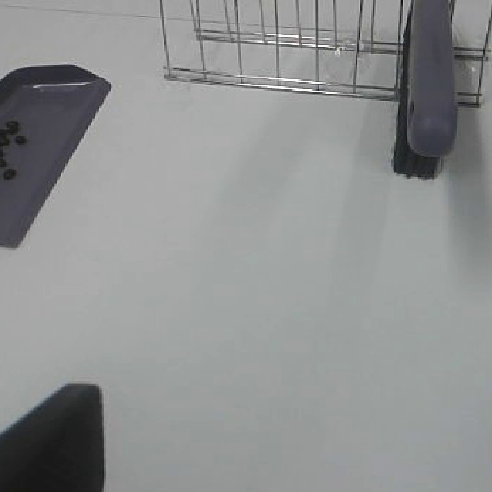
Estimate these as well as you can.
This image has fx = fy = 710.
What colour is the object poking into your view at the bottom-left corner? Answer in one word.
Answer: Black
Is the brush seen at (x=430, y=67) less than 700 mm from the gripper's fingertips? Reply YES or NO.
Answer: YES
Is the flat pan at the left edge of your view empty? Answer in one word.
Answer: No
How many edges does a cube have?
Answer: Twelve edges
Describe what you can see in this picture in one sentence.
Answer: A white surface with a dark purplish-grey pan holding a few small dark beans on the left, a metal wire rack at the top, a brush with a matching handle at the upper right, and a black object at the bottom-left corner.
